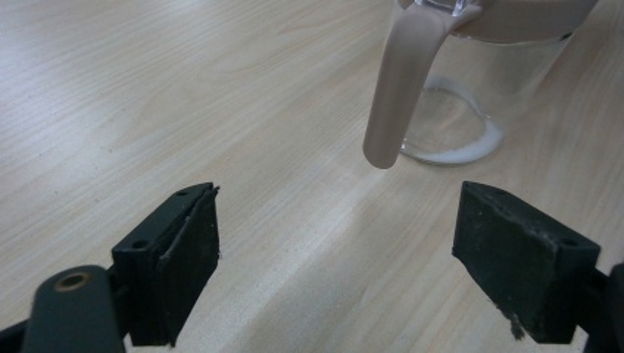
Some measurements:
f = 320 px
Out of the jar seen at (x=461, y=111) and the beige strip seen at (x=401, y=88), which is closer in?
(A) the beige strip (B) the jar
(A)
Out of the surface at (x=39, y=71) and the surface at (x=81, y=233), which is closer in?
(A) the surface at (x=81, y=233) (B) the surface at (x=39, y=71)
(A)
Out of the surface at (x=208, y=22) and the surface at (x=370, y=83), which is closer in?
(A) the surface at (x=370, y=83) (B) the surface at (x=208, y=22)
(A)
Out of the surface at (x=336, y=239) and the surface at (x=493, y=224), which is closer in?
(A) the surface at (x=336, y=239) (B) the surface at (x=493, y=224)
(B)
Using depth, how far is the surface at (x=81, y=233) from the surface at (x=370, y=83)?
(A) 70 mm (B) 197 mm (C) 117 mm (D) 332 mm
(B)
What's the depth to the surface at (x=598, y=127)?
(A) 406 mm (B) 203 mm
(B)
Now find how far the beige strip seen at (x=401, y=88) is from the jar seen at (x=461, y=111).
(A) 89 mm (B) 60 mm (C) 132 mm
(B)
